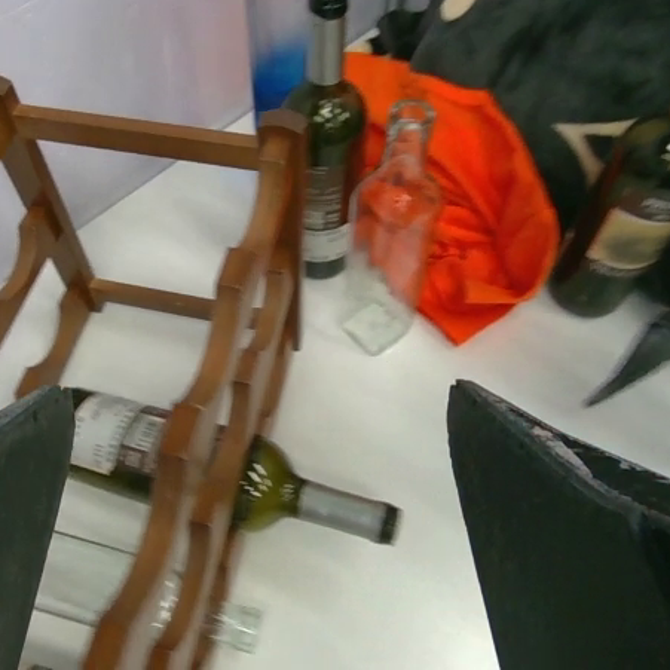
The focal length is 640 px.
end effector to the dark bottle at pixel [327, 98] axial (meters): 0.36
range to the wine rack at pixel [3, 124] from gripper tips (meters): 0.38
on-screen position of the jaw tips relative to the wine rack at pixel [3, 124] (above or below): below
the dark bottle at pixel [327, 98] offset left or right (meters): 0.05 to the right
